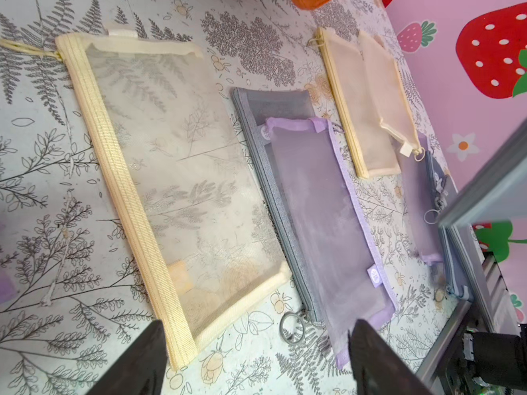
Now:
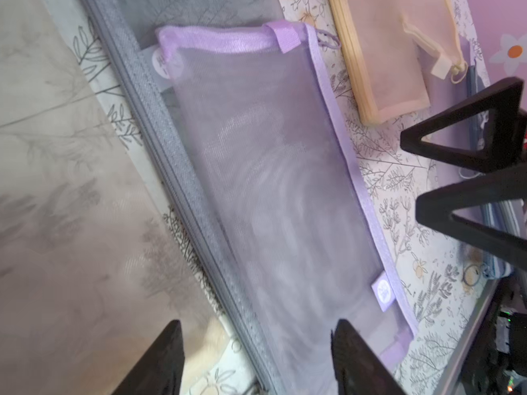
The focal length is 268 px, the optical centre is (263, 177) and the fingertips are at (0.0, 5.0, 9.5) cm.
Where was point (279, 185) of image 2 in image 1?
[315, 201]
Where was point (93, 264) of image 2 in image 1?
[234, 219]
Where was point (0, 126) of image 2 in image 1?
[206, 152]
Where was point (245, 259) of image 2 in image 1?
[300, 236]
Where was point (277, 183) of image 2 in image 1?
[315, 199]
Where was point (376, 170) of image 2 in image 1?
[367, 207]
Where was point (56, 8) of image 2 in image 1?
[225, 106]
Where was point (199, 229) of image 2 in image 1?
[278, 213]
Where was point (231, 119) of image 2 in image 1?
[294, 162]
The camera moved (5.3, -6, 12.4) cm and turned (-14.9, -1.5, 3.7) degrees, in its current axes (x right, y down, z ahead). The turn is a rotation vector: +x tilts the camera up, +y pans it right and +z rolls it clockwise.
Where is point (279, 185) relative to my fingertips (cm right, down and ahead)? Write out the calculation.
Match in image 1: (315, 201)
Lens distortion: small
Without the rotation = (315, 201) rotated by (14.9, 1.5, -3.7) degrees = (322, 127)
Shift in y = 127 − 185 = -58 px
Pixels from centre = 127 − 177 = -50 px
Depth = (focal length × move down − pixels from centre × move ahead) ÷ shift = (268 × (-6) − (-50) × 12.4) ÷ (-58) = (-1608 − (-620)) ÷ (-58) = -988 ÷ (-58) = 17.0 cm
Right of the camera = (x − centre x) × depth ÷ focal length = (279 − 263) × 17.0 ÷ 268 = 1.0 cm
Down from the camera = (y − centre y) × depth ÷ focal length = (185 − 177) × 17.0 ÷ 268 = 0.5 cm
Offset = (right, down, depth) − fingertips = (1.0, 0.5, 17.0) − (0.0, 5.0, 9.5) = (1.0, -4.5, 7.5) cm
Between the fingers? no
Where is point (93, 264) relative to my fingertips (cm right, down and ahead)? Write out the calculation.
Match in image 1: (234, 219)
Lens distortion: small
Without the rotation = (234, 219) rotated by (14.9, 1.5, -3.7) degrees = (242, 150)
Shift in x = 242 − 93 = 149 px
Pixels from centre = 242 − 263 = -21 px
Depth = (focal length × move right − pixels from centre × move ahead) ÷ shift = (268 × 5.3 − (-21) × 12.4) ÷ 149 = (1420.4 − (-260.4)) ÷ 149 = 1680.8 ÷ 149 = 11.3 cm
Right of the camera ≈ -7.1 cm
Down from the camera ≈ 3.4 cm
Offset = (right, down, depth) − fingertips = (-7.1, 3.4, 11.3) − (0.0, 5.0, 9.5) = (-7.1, -1.6, 1.8) cm
Between the fingers? no
